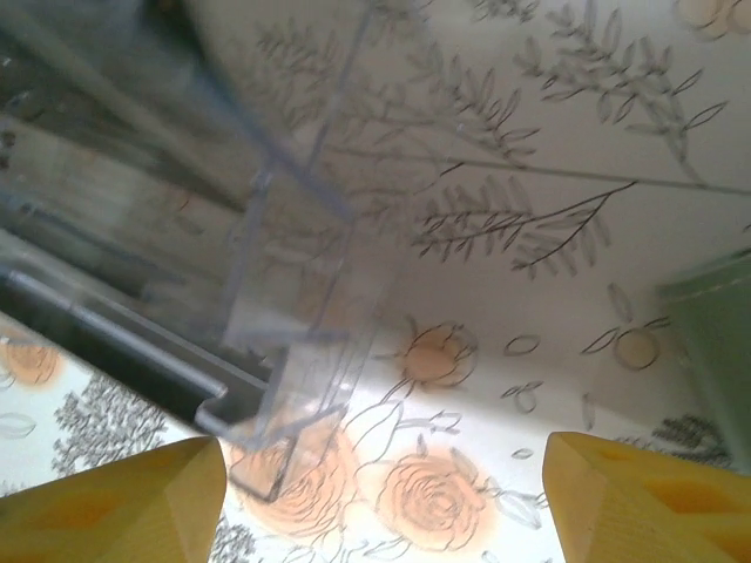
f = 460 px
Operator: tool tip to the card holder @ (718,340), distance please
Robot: 69 mm
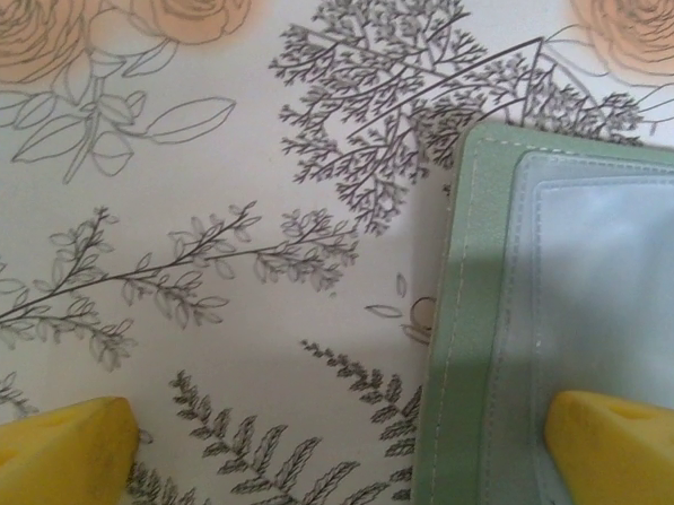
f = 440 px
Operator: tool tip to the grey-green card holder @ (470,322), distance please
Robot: 32 mm
